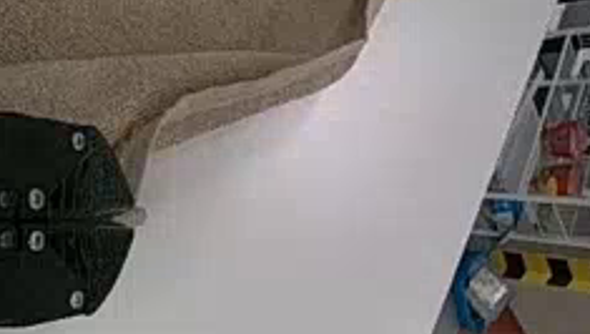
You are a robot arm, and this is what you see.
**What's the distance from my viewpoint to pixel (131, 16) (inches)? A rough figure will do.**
Maybe 10 inches.

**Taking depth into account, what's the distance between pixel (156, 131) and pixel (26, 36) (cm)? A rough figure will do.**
My estimate is 6 centimeters.

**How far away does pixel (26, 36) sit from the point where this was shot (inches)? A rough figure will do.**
Approximately 8 inches.

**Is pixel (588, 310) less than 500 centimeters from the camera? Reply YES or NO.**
YES

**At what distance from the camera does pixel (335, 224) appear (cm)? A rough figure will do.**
Estimated at 36 centimeters.

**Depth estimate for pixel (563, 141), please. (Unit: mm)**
Around 1676 millimeters.

